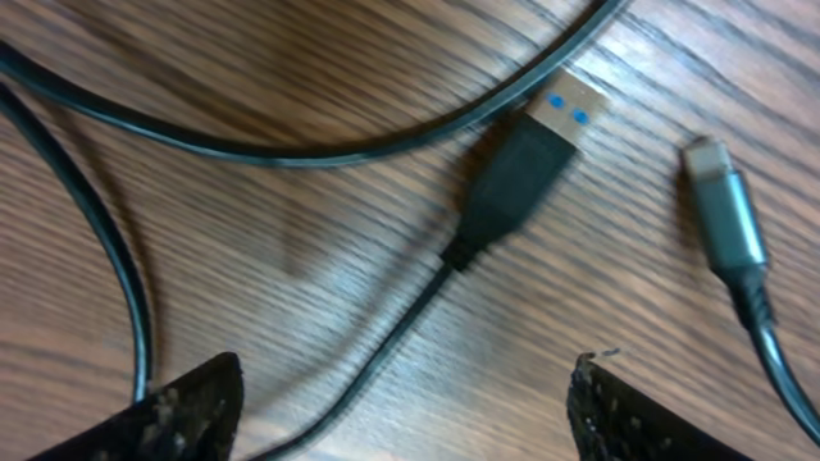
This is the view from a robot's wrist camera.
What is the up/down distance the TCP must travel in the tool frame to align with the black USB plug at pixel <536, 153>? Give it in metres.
0.048 meters up.

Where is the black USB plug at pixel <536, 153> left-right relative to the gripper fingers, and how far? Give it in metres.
0.027 meters to the right.

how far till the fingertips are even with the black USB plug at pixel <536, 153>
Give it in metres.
0.016 meters.

